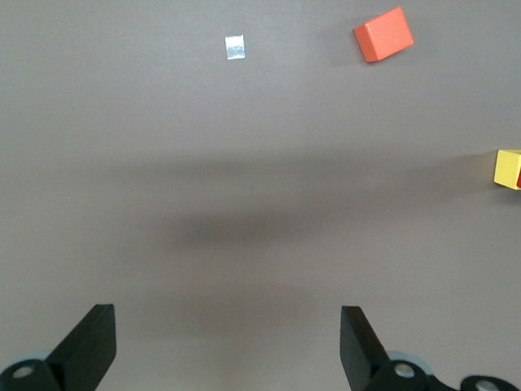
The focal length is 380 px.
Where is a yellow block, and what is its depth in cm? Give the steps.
Location: (508, 159)
Opposite edges: (506, 186), (513, 150)
Span in the image = √((513 − 506)² + (186 − 150)²) = 37 px
True span ≈ 5.2 cm
Distance from the camera = focal length × true span ÷ span in the image = 380 × 5.2 ÷ 37 = 53.4 cm
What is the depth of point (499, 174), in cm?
55.7
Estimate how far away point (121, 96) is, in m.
0.52
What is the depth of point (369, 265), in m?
0.59
